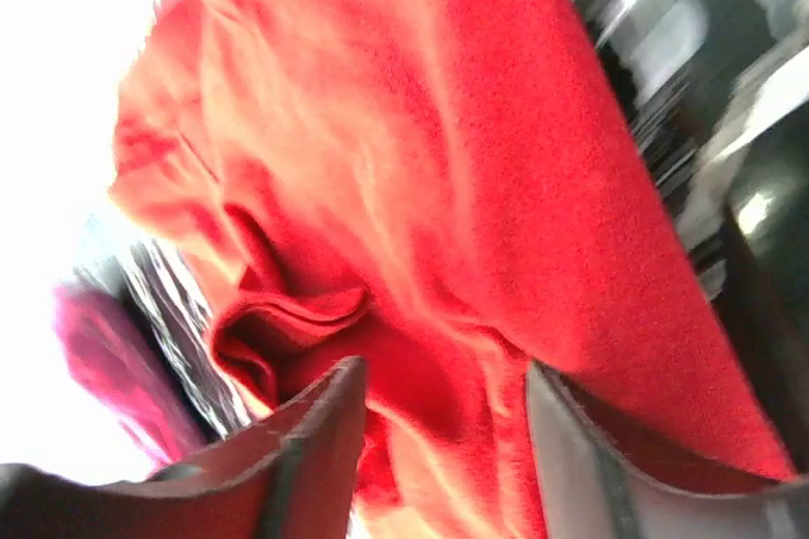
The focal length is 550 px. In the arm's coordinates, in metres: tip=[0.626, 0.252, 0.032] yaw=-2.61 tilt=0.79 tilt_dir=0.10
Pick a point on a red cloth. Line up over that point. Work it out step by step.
Red cloth: pixel (381, 147)
Going straight down, the gripper lands at: (452, 367)
Error right in the picture ≈ -0.029 m
Error up in the picture ≈ 0.054 m
Picture right, in the arm's axes = (cos(yaw), sin(yaw)) = (cos(-2.61), sin(-2.61)) = (-0.862, -0.507)
Picture up, in the arm's axes = (-sin(yaw), cos(yaw)) = (0.507, -0.862)
Move = error right * picture right + error up * picture up = -0.029 * (-0.862, -0.507) + 0.054 * (0.507, -0.862) = (0.052, -0.032) m
Goal = tip + move = (0.626, 0.252) + (0.052, -0.032) = (0.678, 0.220) m
Distance to move = sqrt(0.052^2 + (-0.032)^2) = 0.061 m
Already lined up (within 0.02 m)? 0.061 >= 0.02, so no
